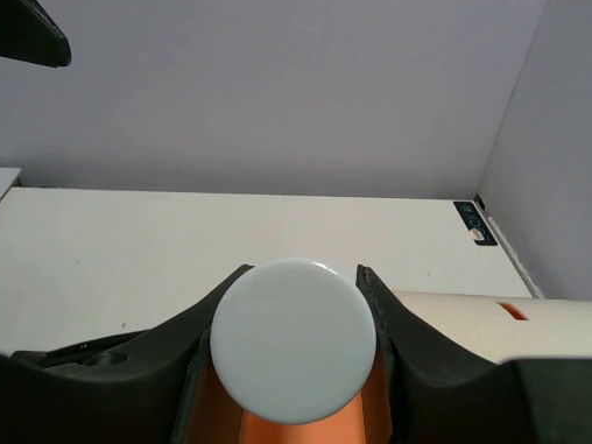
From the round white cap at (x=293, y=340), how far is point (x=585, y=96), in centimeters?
58.7 centimeters
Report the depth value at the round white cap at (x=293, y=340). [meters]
0.081 meters
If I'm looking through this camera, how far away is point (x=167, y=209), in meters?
0.655 meters
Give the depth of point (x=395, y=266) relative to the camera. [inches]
23.3 inches
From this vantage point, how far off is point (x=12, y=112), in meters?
0.648 meters
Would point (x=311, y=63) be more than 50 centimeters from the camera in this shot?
yep
